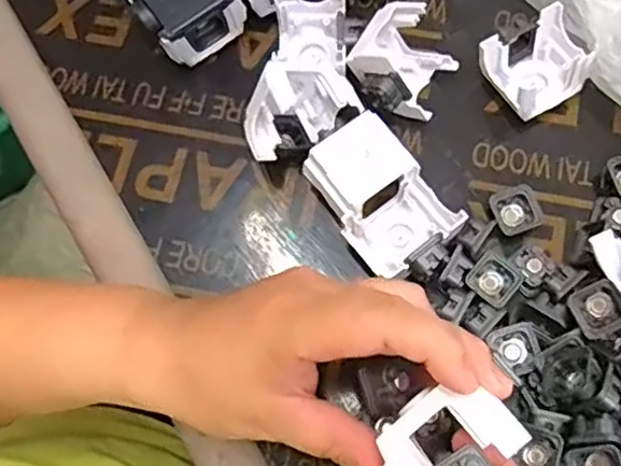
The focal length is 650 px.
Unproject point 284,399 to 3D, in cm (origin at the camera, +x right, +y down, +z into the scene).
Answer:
(-1.0, 6.8, 26.6)

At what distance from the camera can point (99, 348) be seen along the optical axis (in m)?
0.289

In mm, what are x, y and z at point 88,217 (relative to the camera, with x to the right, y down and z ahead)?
(-129, -9, 389)

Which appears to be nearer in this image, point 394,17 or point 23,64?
point 394,17

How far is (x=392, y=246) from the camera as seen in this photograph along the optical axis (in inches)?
14.96

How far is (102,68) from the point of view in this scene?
43.1cm

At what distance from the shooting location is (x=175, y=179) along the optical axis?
1.332 feet

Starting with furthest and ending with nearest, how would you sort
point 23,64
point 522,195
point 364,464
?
point 23,64
point 522,195
point 364,464

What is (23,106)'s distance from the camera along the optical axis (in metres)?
0.406

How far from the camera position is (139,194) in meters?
0.406

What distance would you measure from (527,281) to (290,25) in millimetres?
218

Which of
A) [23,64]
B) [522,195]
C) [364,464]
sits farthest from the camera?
[23,64]

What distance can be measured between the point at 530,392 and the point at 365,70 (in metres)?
0.204

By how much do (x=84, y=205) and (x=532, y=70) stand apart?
0.948ft

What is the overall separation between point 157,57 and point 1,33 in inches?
3.67

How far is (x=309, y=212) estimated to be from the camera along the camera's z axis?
0.394 metres

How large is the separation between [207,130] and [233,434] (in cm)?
20.6

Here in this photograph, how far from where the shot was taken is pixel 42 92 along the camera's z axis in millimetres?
415

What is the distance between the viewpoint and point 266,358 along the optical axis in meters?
0.256

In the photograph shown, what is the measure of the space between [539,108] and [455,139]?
0.055 m

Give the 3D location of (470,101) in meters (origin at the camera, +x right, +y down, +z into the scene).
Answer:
(0.103, -0.084, 0.406)

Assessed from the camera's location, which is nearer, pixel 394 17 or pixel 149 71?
pixel 394 17
